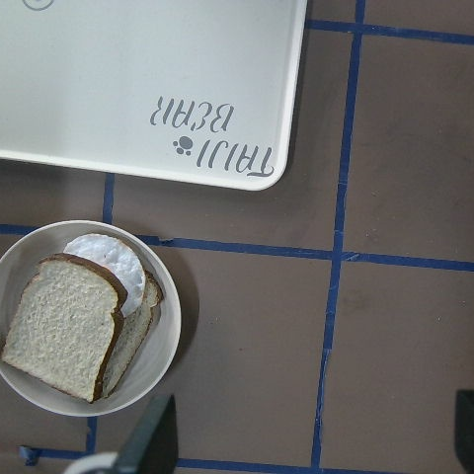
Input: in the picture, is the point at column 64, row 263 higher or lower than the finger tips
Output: higher
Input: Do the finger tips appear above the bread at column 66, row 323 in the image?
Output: no
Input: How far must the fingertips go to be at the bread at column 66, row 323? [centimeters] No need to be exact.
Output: 36
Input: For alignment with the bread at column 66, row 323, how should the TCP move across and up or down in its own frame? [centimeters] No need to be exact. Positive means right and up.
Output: [-22, -6]
